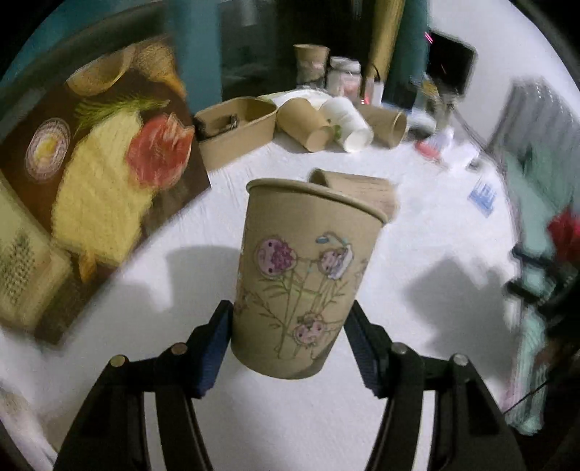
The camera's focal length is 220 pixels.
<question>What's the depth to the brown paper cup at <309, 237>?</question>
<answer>Approx. 7.9 cm.</answer>
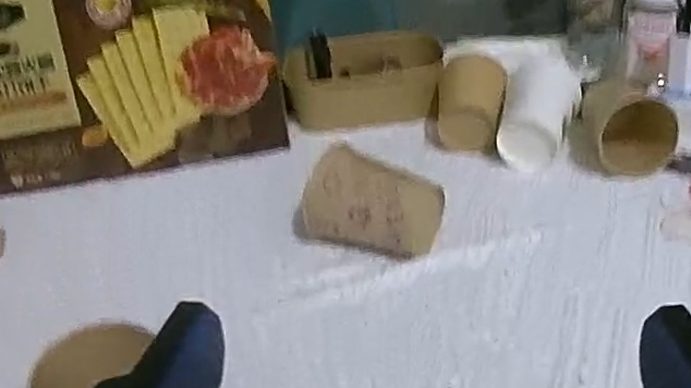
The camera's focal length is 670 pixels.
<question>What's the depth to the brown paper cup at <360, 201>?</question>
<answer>Approx. 46.4 cm.</answer>
